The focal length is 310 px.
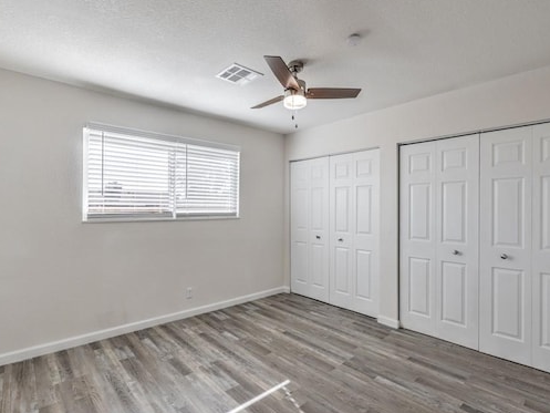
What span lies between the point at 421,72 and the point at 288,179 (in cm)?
263

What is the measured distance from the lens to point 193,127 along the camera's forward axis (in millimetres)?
3936

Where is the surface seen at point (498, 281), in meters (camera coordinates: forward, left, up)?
(3.01, -2.11, -0.71)

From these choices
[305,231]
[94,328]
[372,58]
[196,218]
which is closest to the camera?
[372,58]

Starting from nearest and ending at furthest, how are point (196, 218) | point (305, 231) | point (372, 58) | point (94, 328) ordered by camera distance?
point (372, 58), point (94, 328), point (196, 218), point (305, 231)

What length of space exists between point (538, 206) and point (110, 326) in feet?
14.0

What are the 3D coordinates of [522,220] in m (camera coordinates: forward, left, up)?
(2.88, -2.22, -0.13)

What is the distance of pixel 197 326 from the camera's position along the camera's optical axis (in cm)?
359

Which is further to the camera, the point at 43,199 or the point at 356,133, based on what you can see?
the point at 356,133

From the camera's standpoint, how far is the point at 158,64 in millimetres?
2596

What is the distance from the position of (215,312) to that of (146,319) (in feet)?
2.91

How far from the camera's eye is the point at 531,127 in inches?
112

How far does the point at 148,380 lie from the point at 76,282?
1.30 metres

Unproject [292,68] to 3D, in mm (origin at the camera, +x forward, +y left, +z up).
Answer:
(2588, -140, 1144)

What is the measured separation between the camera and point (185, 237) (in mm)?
3856

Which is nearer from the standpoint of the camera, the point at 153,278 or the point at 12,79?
the point at 12,79

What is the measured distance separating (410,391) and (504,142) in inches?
93.0

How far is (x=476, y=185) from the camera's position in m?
3.15

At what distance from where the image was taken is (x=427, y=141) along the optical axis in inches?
137

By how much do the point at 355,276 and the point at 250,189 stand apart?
192cm

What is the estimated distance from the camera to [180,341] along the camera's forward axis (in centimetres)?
317

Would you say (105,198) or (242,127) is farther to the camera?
(242,127)

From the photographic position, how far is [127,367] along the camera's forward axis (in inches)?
104
